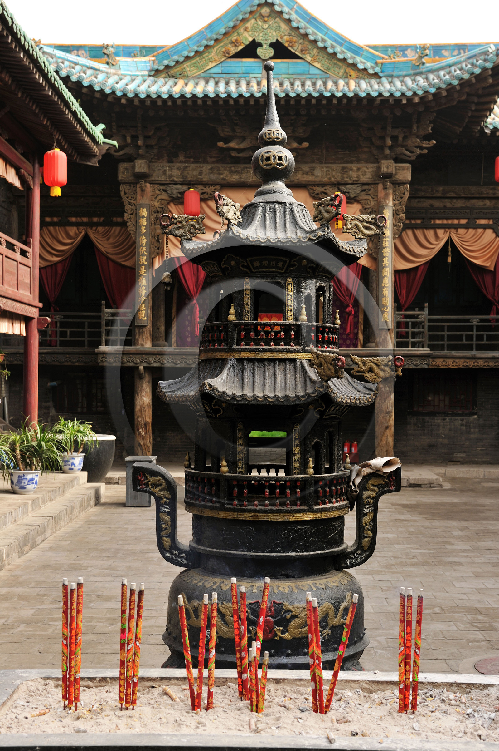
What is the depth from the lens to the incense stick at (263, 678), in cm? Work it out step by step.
Edges: (266, 651), (259, 713)
Actual span across the view ≈ 17.8 cm
Span in pixels = √((266 - 259)² + (713 - 651)²) = 62 px
Focal length ≈ 1040 px
Depth = focal length · actual span / span in pixels = 1040 · 17.8 / 62 = 298.6 cm
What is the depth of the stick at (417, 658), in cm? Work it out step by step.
Edges: (421, 588), (412, 712)
Actual span across the view ≈ 32.4 cm
Span in pixels = √((421 - 412)² + (712 - 588)²) = 124 px
Depth = focal length · actual span / span in pixels = 1040 · 32.4 / 124 = 271.7 cm
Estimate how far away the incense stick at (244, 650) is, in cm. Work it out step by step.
Edges: (242, 586), (246, 700)
Actual span across the view ≈ 34.7 cm
Span in pixels = √((246 - 242)² + (700 - 586)²) = 114 px
Depth = focal length · actual span / span in pixels = 1040 · 34.7 / 114 = 316.6 cm
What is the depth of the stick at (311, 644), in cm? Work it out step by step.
Edges: (308, 591), (314, 712)
Actual span across the view ≈ 31.7 cm
Span in pixels = √((314 - 308)² + (712 - 591)²) = 121 px
Depth = focal length · actual span / span in pixels = 1040 · 31.7 / 121 = 272.5 cm
